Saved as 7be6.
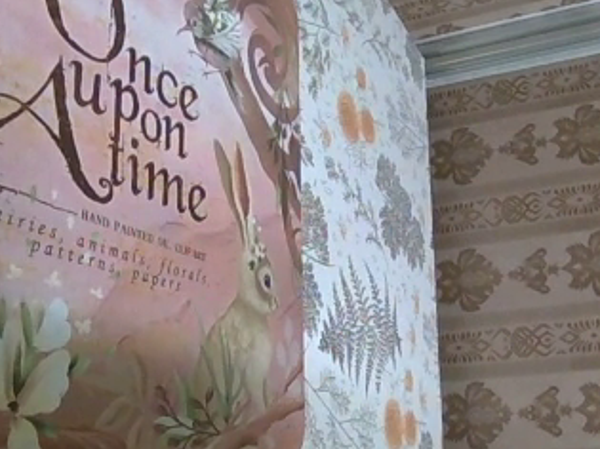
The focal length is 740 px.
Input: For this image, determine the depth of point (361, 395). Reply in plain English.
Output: The depth at point (361, 395) is 512 millimetres.
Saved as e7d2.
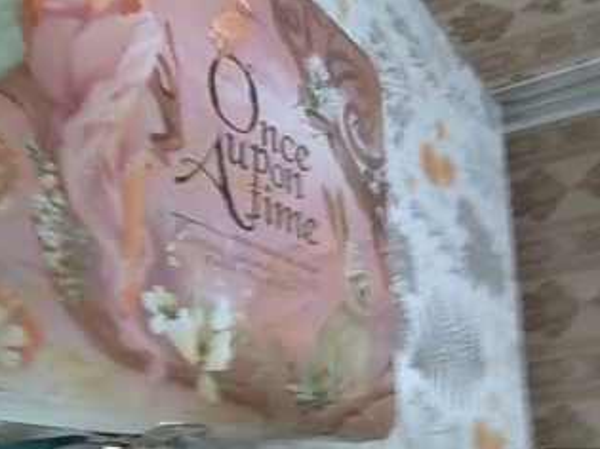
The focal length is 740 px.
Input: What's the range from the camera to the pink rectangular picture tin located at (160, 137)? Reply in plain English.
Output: Measured from the camera, the pink rectangular picture tin located at (160, 137) is 220 millimetres away.
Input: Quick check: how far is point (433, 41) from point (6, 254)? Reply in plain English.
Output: A string stretched from point (433, 41) to point (6, 254) would measure 597 millimetres.
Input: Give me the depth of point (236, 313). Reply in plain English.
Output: The depth of point (236, 313) is 230 millimetres.
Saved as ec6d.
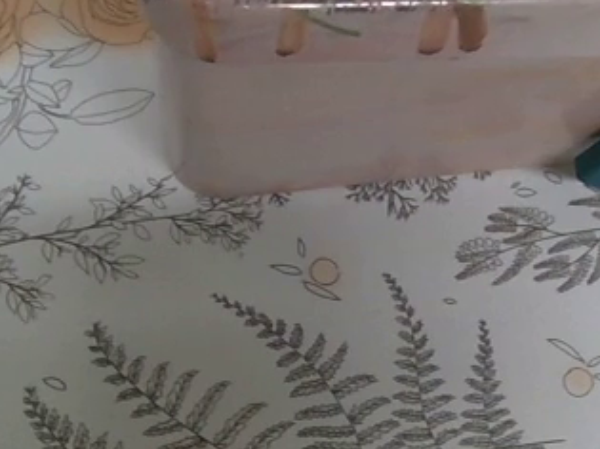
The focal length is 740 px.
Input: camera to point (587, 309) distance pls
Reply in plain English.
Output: Measured from the camera, point (587, 309) is 194 millimetres away.
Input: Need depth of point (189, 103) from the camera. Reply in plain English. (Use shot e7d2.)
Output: The camera sees point (189, 103) at a depth of 234 millimetres.
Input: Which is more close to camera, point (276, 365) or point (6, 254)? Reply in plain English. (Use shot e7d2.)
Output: In the depth comparison of point (276, 365) and point (6, 254), the closer one is point (6, 254).
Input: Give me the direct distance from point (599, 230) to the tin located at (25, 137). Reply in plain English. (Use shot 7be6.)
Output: Point (599, 230) and the tin located at (25, 137) sit about 659 millimetres from each other.
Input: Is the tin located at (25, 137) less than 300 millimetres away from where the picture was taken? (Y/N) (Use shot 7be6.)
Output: Y
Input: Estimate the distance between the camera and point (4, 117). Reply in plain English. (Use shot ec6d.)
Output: The z-distance from the camera to point (4, 117) is 193 millimetres.
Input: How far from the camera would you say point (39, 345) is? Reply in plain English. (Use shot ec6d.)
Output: The picture puts point (39, 345) at a depth of 177 millimetres.
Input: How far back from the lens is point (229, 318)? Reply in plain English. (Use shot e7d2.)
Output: The camera sees point (229, 318) at a depth of 227 millimetres.
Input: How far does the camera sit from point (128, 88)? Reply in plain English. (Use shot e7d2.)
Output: Point (128, 88) lies at roughly 212 millimetres from the camera.
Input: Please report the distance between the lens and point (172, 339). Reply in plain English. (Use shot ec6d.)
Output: Relative to the camera, point (172, 339) sits at a depth of 180 millimetres.
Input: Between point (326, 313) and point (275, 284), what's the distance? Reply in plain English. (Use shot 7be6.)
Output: Point (326, 313) and point (275, 284) sit about 245 millimetres from each other.
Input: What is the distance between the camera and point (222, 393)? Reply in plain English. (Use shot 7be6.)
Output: The distance from the camera to point (222, 393) is 206 millimetres.
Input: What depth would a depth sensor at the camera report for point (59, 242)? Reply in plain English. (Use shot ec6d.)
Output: Point (59, 242) has a depth from the camera of 185 millimetres.
